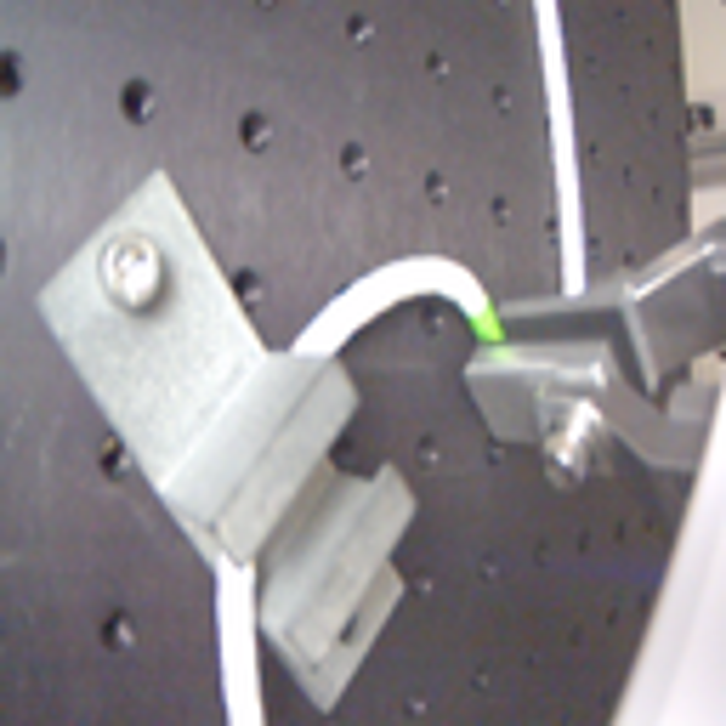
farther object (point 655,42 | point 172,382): point 655,42
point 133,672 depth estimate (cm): 10.0
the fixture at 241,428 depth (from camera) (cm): 9.7
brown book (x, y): not in view
